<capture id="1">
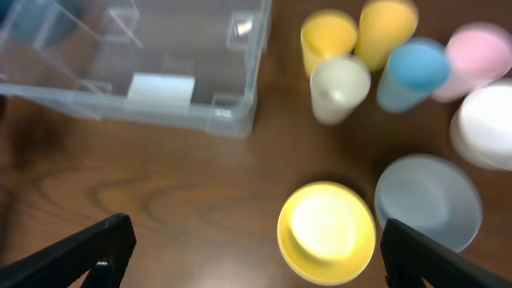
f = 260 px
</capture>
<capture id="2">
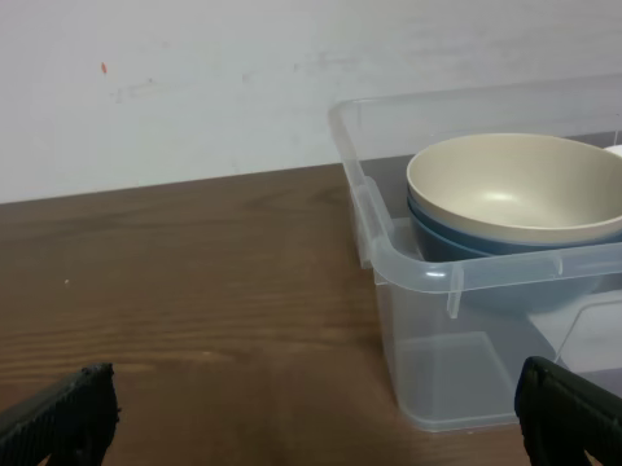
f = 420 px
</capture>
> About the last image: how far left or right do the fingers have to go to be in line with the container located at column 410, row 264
0.044 meters right or so.
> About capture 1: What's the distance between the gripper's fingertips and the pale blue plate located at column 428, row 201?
Estimated at 0.358 meters.
